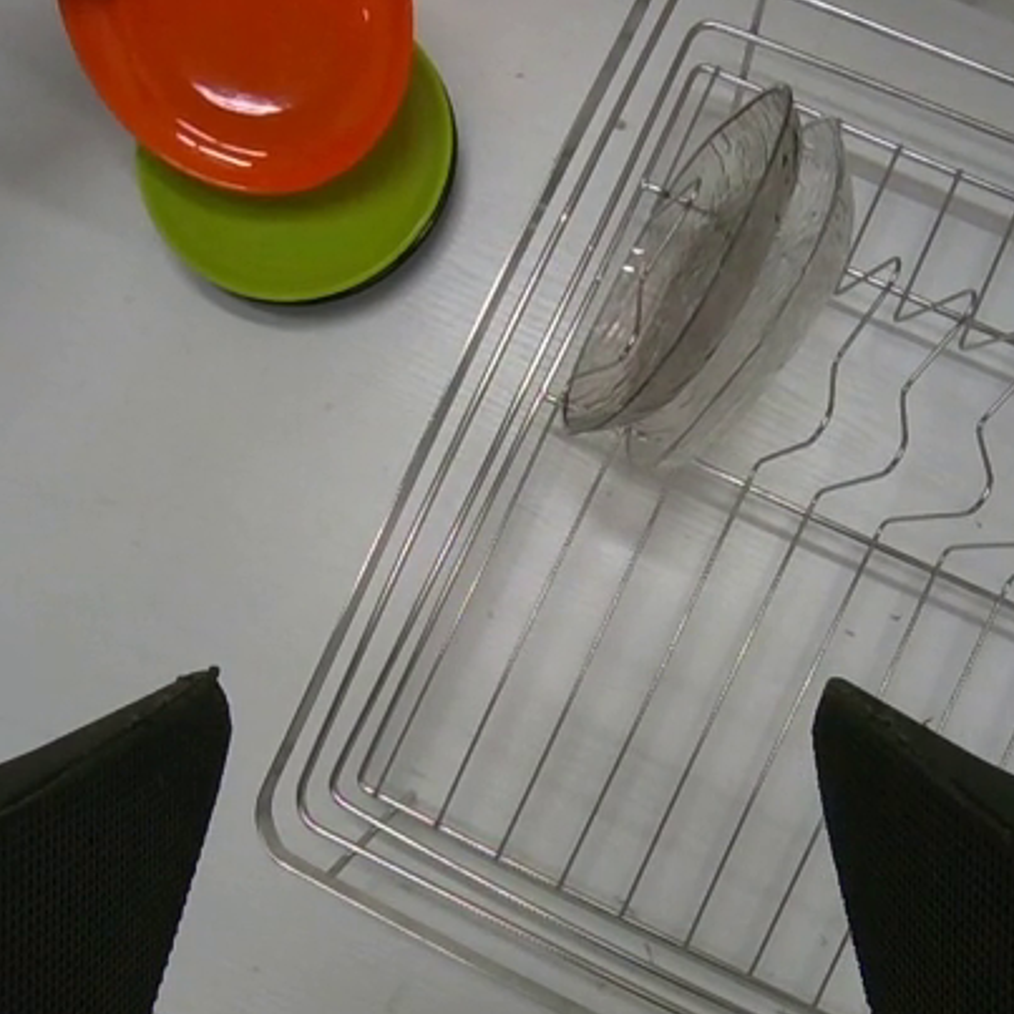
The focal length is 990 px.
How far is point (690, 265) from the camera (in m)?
0.369
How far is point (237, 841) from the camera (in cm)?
46.6
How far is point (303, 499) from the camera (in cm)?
47.4
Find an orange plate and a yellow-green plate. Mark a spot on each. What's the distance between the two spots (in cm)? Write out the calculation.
Orange plate: at (260, 81), depth ≈ 44.0 cm
Yellow-green plate: at (320, 245), depth ≈ 46.9 cm
Difference across the image ≈ 6.7 cm
Depth difference = 46.9 - 44.0 = 2.9 cm
Straight-line distance = √(difference across the image² + depth difference²) = √(6.7² + 2.9²) = 7.3 cm
